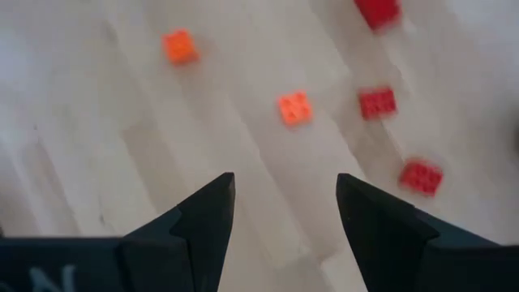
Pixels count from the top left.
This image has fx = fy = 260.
Prompt: Question for the scene: gripper goes 100 millimeters ahead in its facing direction — is the orange block located at x=294, y=105 still beyond it? Answer yes or no.
Response: yes

Prompt: How far left/right must the TCP travel to sit in line with the orange block located at x=294, y=105, in mm?
Response: 30 millimeters to the right

Prompt: Say whether the arm needs to shift left or right to align with the square red block located at x=377, y=100.
Response: right

Prompt: How far must I push the gripper forward so the fingertips line up with the square red block located at x=377, y=100, in mm?
Response: about 195 millimeters

